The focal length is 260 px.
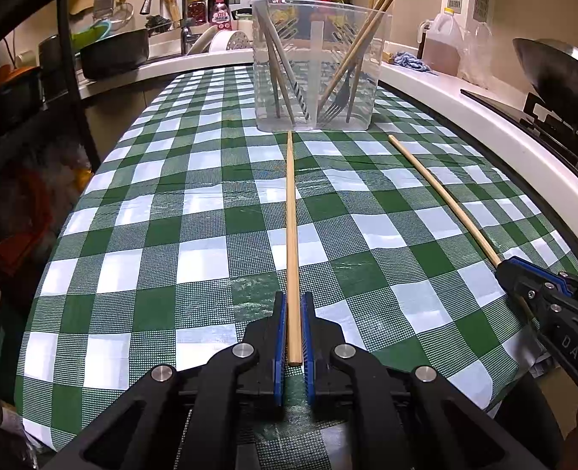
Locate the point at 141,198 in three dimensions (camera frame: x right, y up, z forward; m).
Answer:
(-0.121, 0.030, 0.190)

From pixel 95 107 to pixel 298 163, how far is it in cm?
76.2

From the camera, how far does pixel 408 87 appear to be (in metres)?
0.399

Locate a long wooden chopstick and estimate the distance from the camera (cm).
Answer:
(291,229), 16.4 cm

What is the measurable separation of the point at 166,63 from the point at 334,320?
756 mm

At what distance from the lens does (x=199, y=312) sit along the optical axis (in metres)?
0.125

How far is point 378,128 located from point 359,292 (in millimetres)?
249

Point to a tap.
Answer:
[183, 9]

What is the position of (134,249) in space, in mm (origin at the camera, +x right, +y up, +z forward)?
(-103, -9, 153)

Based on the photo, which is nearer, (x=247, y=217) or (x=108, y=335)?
(x=108, y=335)

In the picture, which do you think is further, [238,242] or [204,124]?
[204,124]

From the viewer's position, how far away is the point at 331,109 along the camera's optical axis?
273 mm

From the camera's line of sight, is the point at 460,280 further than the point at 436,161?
No

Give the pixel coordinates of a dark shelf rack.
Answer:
[66, 35]

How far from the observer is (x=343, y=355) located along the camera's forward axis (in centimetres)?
7.3

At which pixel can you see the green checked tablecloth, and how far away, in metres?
(166, 255), 0.151 metres

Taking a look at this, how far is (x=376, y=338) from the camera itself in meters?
0.114

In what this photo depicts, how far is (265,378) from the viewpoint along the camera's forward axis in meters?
0.069

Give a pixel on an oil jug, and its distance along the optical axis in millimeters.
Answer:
(443,42), 545 millimeters

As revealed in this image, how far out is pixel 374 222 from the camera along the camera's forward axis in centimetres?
17.4

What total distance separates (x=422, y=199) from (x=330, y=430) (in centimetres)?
18.4

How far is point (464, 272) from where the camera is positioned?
145mm

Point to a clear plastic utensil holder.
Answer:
[320,66]
